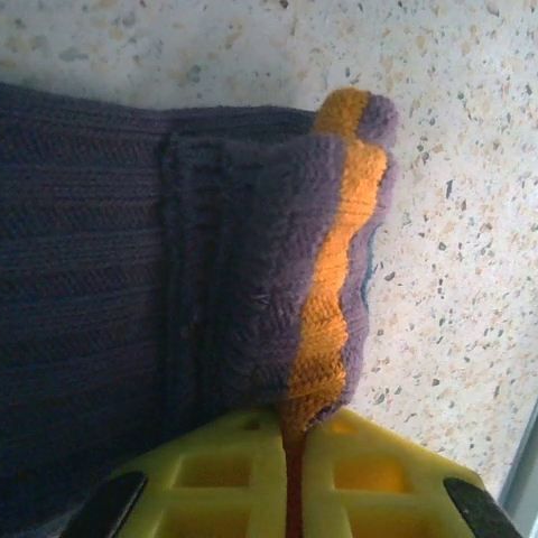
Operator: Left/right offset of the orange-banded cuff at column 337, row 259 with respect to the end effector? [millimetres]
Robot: right 7
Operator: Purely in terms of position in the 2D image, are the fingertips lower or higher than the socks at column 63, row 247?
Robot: lower
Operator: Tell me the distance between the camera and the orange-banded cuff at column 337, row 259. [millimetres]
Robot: 72
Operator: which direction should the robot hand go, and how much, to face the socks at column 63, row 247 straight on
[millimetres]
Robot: left 38, up 43
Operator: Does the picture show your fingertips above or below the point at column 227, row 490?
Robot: above
